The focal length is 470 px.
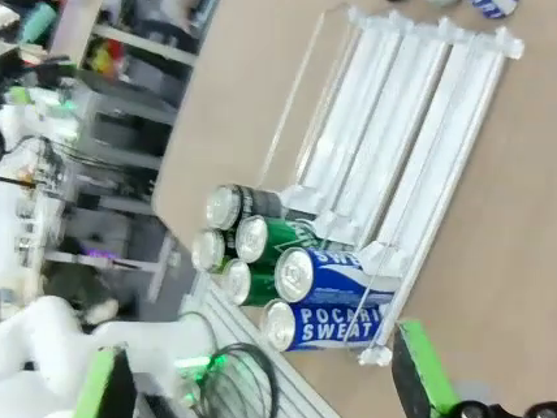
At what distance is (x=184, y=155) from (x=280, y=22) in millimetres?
347

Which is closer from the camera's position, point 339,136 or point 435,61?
point 435,61

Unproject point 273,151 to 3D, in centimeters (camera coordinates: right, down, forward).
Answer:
(-0.7, -8.6, 70.5)

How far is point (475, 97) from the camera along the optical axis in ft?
1.503

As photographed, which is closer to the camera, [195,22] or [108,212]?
[195,22]

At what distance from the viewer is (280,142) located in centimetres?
71.5

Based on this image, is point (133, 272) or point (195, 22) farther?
point (133, 272)

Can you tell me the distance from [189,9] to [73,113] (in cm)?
94.9

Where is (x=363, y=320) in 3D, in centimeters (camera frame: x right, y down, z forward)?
(9.0, 11.8, 48.4)

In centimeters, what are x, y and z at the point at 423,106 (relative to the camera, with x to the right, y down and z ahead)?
(16.4, -11.7, 51.1)

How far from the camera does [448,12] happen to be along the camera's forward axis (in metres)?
0.502

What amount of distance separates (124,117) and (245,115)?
7.418 feet

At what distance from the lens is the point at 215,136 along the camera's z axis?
87.1cm

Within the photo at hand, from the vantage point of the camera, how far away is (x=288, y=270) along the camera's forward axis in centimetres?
44.5

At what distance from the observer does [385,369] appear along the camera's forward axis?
0.504m

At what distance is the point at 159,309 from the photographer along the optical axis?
2912 mm

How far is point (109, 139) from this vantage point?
273.4cm

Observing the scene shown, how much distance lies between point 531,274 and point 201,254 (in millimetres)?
368

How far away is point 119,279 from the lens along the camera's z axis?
127.73 inches

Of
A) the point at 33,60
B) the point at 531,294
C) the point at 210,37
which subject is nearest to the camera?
the point at 531,294

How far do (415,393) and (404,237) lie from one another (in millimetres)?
408

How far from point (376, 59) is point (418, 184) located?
183 millimetres

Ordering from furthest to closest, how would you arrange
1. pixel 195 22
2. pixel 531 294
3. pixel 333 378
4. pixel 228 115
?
1. pixel 195 22
2. pixel 228 115
3. pixel 333 378
4. pixel 531 294
